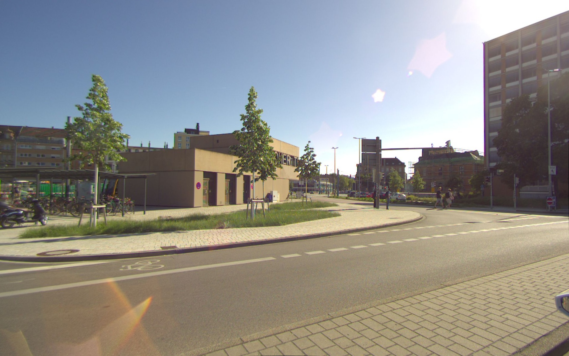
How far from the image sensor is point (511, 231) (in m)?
9.92

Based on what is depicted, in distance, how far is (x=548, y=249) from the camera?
6867 millimetres

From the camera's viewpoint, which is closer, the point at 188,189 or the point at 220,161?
the point at 188,189

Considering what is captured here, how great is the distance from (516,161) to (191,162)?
161 feet

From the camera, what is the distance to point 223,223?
11.6 meters

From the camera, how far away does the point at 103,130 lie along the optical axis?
11.3 metres

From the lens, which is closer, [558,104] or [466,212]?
[466,212]

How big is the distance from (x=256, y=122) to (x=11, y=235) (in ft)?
32.7

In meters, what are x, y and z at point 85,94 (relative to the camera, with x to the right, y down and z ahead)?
(-7.74, -3.16, 11.21)

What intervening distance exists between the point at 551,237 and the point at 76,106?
54.2 feet

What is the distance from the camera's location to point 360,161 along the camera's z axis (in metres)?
26.4

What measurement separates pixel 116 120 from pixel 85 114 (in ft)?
3.75

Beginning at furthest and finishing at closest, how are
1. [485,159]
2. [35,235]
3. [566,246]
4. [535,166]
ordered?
[485,159], [535,166], [35,235], [566,246]

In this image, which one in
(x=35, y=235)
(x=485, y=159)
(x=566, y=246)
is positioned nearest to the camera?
(x=566, y=246)

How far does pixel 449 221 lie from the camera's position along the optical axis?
1322 cm

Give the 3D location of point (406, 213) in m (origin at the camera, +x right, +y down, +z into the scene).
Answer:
(6.85, 1.85, 16.66)

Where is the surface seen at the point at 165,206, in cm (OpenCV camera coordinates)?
(-904, 192, 2182)

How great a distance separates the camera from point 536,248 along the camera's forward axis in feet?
22.8

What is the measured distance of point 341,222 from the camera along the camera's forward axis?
39.3 ft

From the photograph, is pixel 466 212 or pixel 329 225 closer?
pixel 329 225

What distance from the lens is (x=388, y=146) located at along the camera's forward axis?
26565 millimetres

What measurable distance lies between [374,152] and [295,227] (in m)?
18.1

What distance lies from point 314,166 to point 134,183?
16.1m
